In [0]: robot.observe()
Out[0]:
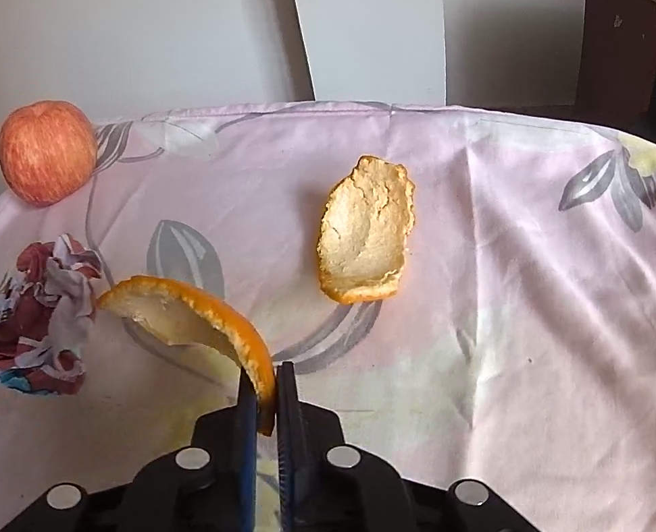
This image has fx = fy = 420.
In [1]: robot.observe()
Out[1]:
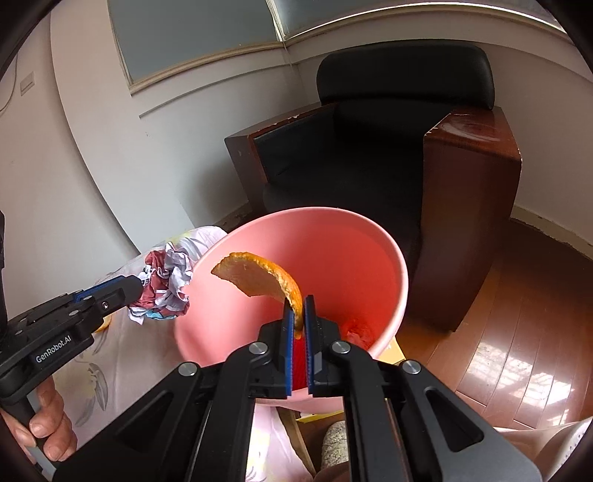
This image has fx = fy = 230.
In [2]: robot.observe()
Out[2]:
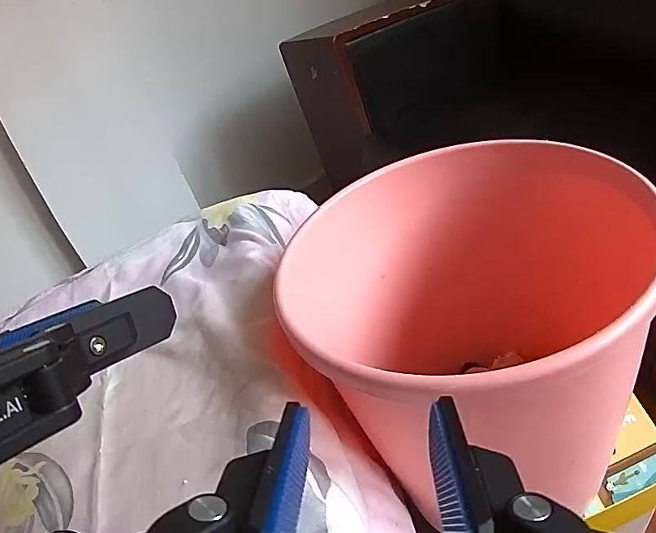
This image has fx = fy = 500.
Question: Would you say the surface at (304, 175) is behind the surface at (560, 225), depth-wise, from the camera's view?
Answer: yes

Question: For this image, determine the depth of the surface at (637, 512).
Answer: 32.6 cm

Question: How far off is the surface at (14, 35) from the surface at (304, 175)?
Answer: 89.3 cm

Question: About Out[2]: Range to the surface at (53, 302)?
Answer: 43.3 cm

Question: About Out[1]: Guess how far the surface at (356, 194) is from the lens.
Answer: 58.0 cm

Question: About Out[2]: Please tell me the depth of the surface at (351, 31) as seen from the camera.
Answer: 76.7 cm

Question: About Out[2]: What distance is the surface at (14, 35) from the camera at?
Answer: 70.8 cm

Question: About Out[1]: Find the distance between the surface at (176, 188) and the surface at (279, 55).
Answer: 99.6 cm

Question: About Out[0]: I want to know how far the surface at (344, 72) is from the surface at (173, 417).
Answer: 72.9 cm

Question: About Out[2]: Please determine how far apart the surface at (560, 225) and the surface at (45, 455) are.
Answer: 39.2 cm

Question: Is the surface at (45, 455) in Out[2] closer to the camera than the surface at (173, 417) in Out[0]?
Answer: no

